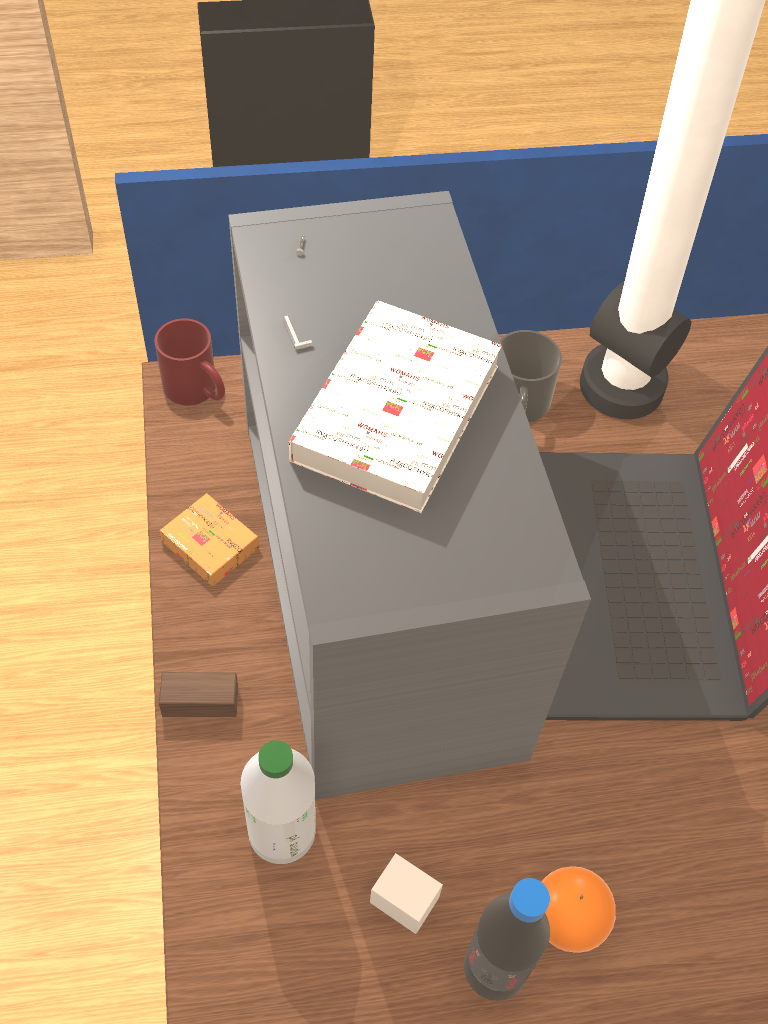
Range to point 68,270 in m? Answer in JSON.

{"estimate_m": 2.83}

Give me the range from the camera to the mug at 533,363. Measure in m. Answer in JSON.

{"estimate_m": 1.51}

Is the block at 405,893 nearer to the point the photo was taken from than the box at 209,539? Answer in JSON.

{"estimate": true}

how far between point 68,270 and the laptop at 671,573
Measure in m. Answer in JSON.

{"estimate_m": 1.94}

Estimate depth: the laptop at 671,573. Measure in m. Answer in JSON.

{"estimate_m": 1.36}

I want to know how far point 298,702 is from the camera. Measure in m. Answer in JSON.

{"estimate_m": 1.25}

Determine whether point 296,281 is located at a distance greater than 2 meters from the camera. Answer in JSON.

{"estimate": false}

